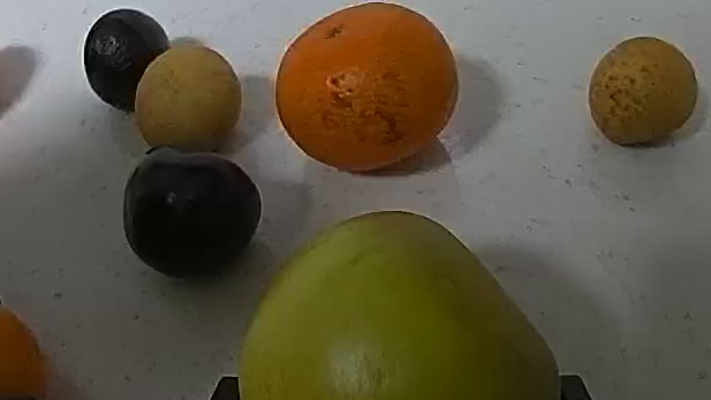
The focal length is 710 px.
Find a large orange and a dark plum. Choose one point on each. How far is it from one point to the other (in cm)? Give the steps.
Large orange: at (367, 87), depth ≈ 14.9 cm
Dark plum: at (190, 213), depth ≈ 14.0 cm
Offset across the image ≈ 4.4 cm
Depth offset = 14.9 − 14.0 = 0.9 cm
Total distance = √(offset across the image² + depth offset²) = √(4.4² + 0.9²) = 4.5 cm
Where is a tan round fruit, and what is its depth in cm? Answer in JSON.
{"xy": [188, 98], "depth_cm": 16.5}
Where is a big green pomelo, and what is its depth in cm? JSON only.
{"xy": [398, 369], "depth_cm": 8.9}
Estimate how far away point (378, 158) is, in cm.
15.8
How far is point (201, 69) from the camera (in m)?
0.17
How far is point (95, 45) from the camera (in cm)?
18.2
